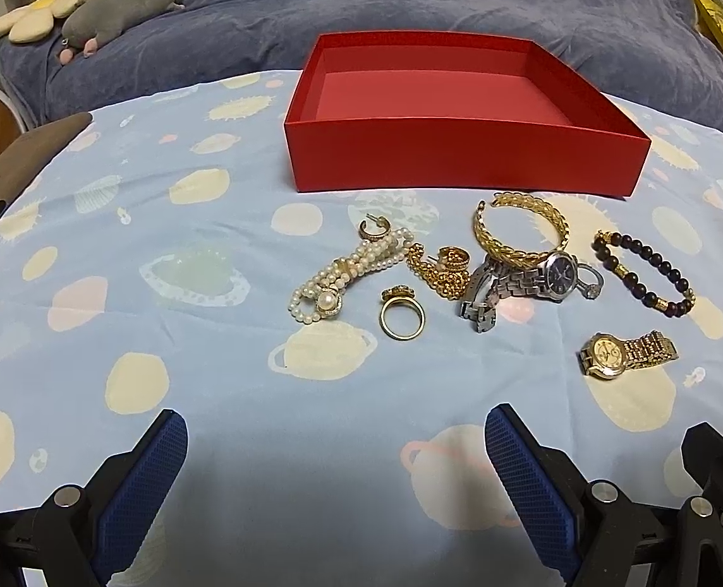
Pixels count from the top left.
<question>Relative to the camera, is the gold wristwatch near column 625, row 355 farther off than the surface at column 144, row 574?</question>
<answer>Yes.</answer>
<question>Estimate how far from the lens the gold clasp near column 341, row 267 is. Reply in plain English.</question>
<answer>The gold clasp near column 341, row 267 lies at roughly 181 millimeters from the camera.</answer>
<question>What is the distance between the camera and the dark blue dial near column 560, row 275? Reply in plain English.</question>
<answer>In camera coordinates, the dark blue dial near column 560, row 275 has a depth of 177 millimeters.</answer>
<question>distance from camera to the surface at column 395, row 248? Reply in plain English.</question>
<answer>From where the picture was taken, the surface at column 395, row 248 is about 203 millimeters away.</answer>
